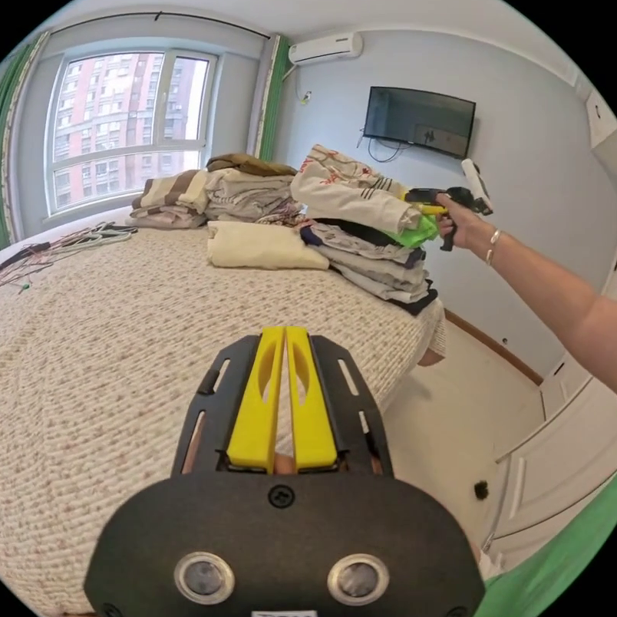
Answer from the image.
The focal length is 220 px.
Input: Say whether the point at x=374, y=236 sits closer to the lens than the point at x=292, y=203 does. Yes or no?
Output: Yes
Input: the depth at the point at x=379, y=169 in centimetres?
Output: Roughly 207.3 centimeters
Input: what's the real distance the point at x=374, y=236 to the point at x=337, y=441
Report lengths in centimetres.
Output: Roughly 60.9 centimeters
Input: i need the depth for the point at x=315, y=466
Report lengths in centimetres.
Output: Roughly 5.7 centimeters
